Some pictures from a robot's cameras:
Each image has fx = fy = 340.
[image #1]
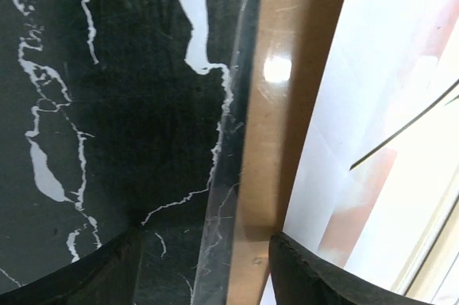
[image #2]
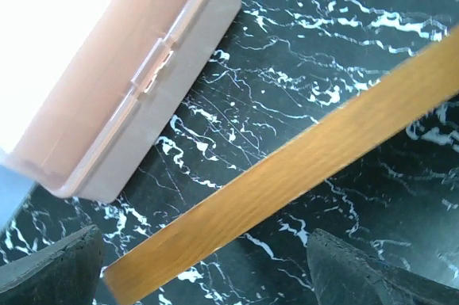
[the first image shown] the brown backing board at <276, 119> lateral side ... right
